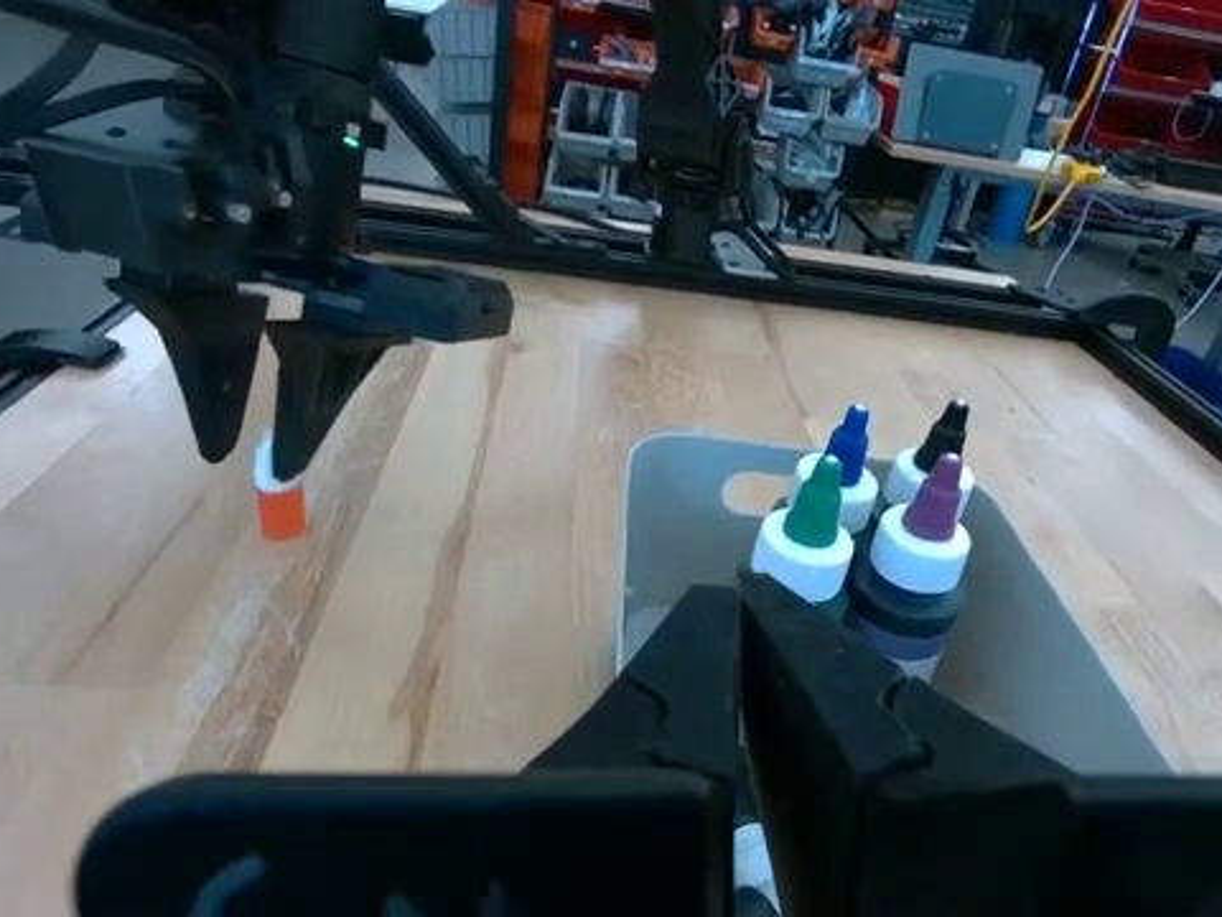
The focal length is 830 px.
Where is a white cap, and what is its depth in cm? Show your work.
Position in the image: (808, 569)
Edge pixels: (757, 542), (846, 573)
Size in pixels = sqrt((846 - 757)**2 + (573 - 542)**2) = 94 px
Physical size ~ 2.7 cm
Depth = focal length * physical size / size in pixels = 830 * 2.7 / 94 = 23.8 cm
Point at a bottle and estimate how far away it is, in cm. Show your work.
Position in the image: (910, 571)
Edge pixels: (874, 538), (960, 575)
Size in pixels = sqrt((960 - 874)**2 + (575 - 538)**2) = 94 px
Physical size ~ 2.7 cm
Depth = focal length * physical size / size in pixels = 830 * 2.7 / 94 = 23.8 cm
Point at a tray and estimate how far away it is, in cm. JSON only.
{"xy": [1022, 673], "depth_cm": 26.7}
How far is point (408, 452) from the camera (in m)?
0.418
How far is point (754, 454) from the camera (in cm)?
31.1
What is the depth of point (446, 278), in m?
0.279
